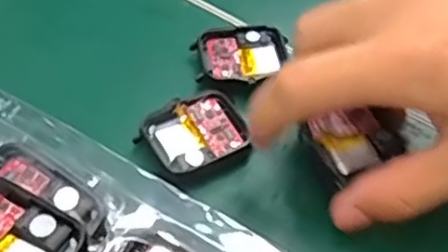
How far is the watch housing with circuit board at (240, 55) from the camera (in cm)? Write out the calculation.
Opposite edges: (190, 49), (290, 49)
Real span ≈ 5.0 cm
Span in pixels = 290 − 190 = 100 px
Focal length ≈ 650 px
Distance from the camera = focal length × real span ÷ span in pixels = 650 × 5.0 ÷ 100 = 32.5 cm
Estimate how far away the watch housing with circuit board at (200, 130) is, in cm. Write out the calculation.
Opposite edges: (134, 143), (229, 100)
Real span ≈ 4.6 cm
Span in pixels = √((229 − 134)² + (143 − 100)²) = 104 px
Distance from the camera = focal length × real span ÷ span in pixels = 650 × 4.6 ÷ 104 = 28.7 cm
